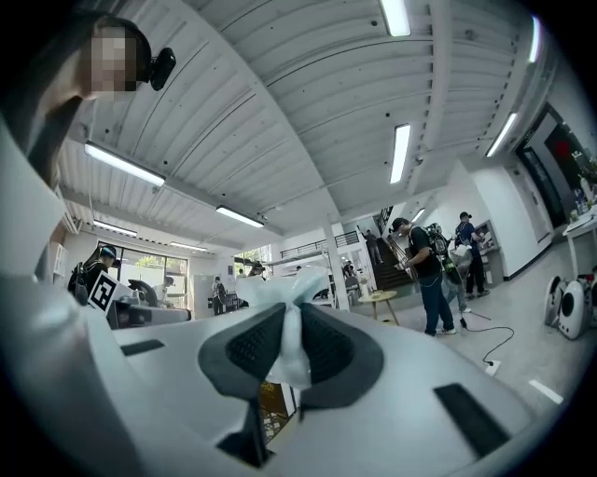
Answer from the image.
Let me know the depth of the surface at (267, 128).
4.8 feet
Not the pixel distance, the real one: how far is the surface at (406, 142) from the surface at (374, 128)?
1.6 feet
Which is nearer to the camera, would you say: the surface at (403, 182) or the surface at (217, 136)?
The surface at (217, 136)
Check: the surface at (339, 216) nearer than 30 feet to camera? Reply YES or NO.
YES
